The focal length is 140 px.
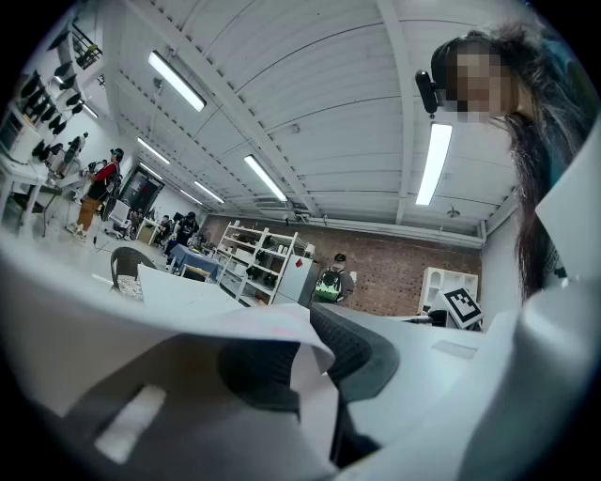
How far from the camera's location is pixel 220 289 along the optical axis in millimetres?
1071

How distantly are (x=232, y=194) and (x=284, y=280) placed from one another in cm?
341.3

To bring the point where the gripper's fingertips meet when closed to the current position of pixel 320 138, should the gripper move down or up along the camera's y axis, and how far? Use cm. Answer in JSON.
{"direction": "up", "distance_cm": 138.2}

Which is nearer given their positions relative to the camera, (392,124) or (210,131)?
(392,124)

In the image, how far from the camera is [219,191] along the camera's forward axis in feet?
14.537

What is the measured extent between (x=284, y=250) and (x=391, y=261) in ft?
7.261

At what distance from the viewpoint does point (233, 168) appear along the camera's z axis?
3.016m

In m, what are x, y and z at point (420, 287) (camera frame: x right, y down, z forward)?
(2.124, 0.925, 2.009)

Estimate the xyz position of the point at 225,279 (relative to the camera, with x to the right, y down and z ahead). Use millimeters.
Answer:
(-1999, 1136, 3372)

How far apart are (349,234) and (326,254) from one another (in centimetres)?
70.0

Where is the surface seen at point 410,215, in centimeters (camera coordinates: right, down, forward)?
(210.0, -40.3, 230.9)

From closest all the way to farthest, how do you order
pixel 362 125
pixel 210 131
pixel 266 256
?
pixel 362 125, pixel 210 131, pixel 266 256

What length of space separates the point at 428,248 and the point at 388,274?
0.966 metres

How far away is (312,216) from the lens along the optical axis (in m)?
3.472

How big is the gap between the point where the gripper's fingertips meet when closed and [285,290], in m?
2.680

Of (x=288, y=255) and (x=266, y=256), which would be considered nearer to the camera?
(x=288, y=255)

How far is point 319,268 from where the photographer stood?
299.4cm

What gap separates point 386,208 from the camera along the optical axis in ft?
7.964

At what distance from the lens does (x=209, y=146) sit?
2435 mm

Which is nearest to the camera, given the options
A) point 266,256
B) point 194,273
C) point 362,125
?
point 362,125

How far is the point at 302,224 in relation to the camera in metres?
3.861

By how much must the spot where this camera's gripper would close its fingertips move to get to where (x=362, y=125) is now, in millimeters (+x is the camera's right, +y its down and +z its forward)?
(693, -1330, 1186)

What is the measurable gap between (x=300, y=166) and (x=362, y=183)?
3.607ft

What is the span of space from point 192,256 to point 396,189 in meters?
3.312

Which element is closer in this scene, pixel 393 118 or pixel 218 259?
pixel 393 118

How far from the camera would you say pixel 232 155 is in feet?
8.424

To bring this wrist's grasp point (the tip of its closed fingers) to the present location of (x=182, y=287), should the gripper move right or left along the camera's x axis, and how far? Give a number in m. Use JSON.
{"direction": "left", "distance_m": 0.769}
